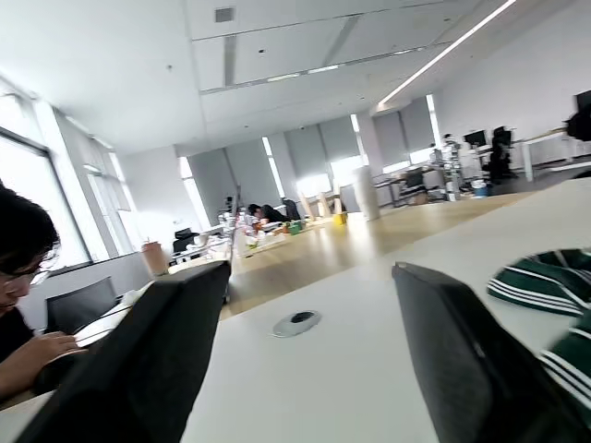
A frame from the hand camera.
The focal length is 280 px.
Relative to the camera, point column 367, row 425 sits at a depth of 16.9 cm.
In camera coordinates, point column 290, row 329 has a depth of 31.9 cm.
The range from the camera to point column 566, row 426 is 3.9 cm.
